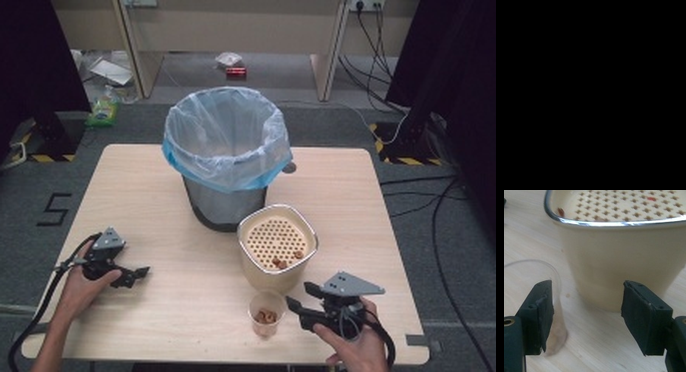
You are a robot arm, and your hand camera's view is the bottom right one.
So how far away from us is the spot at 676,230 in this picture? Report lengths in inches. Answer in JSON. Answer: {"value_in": 4.6}
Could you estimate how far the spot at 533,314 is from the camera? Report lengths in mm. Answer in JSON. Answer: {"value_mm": 68}
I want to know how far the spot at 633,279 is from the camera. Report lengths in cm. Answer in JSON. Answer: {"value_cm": 16.0}
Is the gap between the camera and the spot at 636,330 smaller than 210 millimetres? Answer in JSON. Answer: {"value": true}
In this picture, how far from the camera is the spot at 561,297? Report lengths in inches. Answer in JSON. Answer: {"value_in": 9.0}
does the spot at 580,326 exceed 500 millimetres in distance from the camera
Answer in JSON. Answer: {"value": false}
